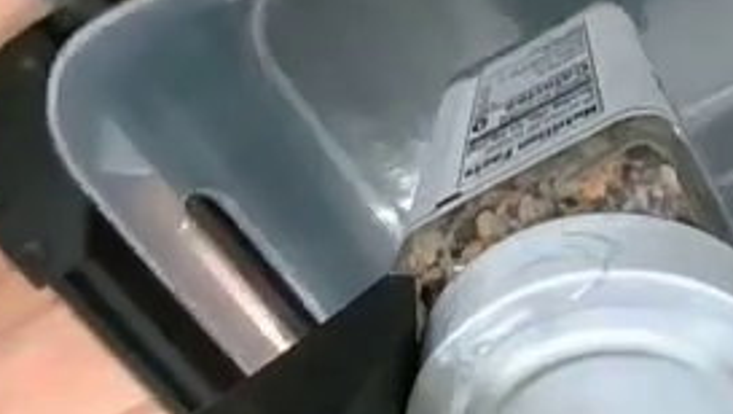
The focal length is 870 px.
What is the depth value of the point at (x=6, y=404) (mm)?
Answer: Estimated at 339 mm.
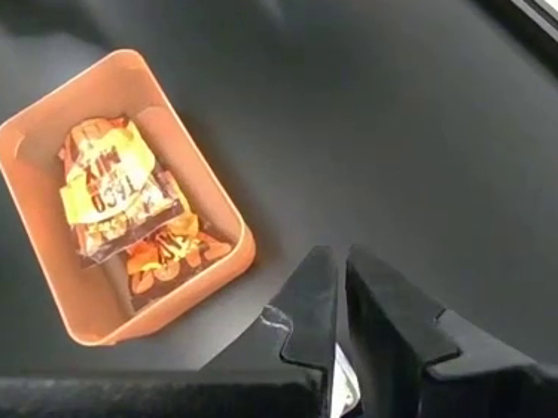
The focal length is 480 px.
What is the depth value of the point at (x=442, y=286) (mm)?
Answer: Estimated at 330 mm.
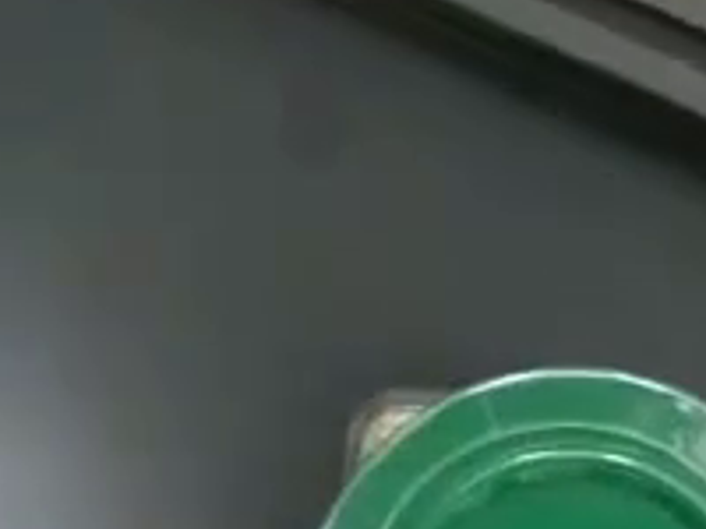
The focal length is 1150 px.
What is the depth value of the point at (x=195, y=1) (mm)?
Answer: Estimated at 217 mm.
